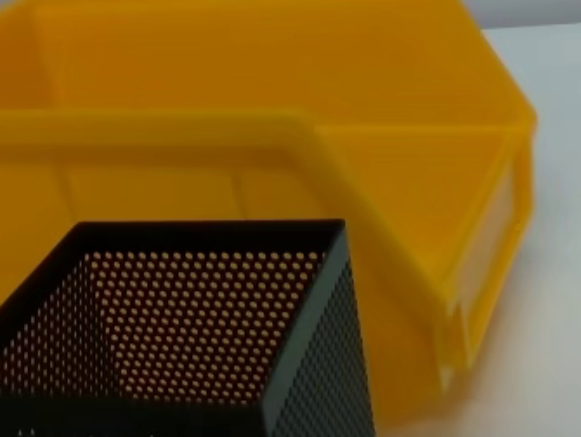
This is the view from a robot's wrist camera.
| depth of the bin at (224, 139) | 30cm |
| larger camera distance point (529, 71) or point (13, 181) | Point (529, 71) |
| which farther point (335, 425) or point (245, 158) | Point (245, 158) |
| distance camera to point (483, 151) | 40cm |
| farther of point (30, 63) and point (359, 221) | Point (30, 63) |
